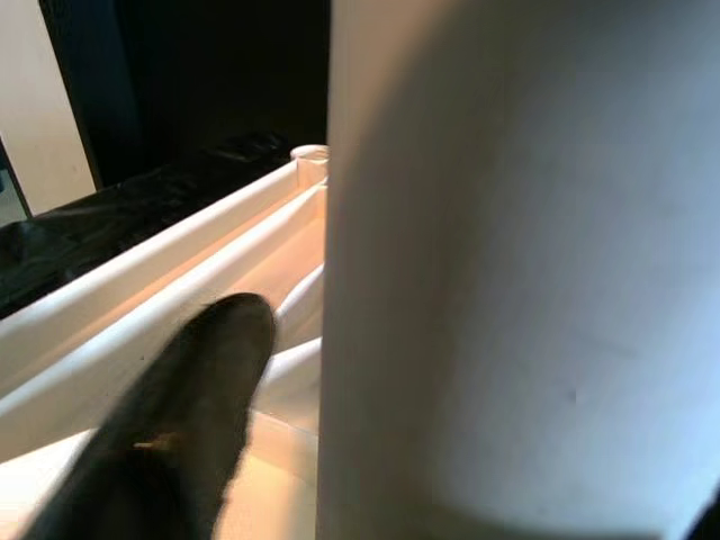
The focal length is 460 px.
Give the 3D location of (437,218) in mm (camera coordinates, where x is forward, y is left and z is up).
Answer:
(49, -8, 5)

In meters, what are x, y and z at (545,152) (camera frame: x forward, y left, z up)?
(0.044, -0.018, 0.011)

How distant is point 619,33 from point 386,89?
22 mm

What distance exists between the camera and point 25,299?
329 millimetres

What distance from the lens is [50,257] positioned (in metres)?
0.387

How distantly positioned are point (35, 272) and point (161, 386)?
37.9 centimetres

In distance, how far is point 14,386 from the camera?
0.772 ft

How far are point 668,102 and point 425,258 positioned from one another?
2.7 cm

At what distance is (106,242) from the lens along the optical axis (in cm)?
41.5

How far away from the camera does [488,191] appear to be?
4.6 cm

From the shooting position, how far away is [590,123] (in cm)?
4.3

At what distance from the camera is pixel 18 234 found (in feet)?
1.359

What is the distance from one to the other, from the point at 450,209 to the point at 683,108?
23 millimetres

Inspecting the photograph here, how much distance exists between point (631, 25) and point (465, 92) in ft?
0.051

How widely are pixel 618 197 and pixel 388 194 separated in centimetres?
2.3

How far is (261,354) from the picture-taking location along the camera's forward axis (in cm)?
8.5

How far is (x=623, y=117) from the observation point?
4.2 cm

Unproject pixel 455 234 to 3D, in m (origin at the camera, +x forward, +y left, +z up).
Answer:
(0.049, -0.010, 0.003)
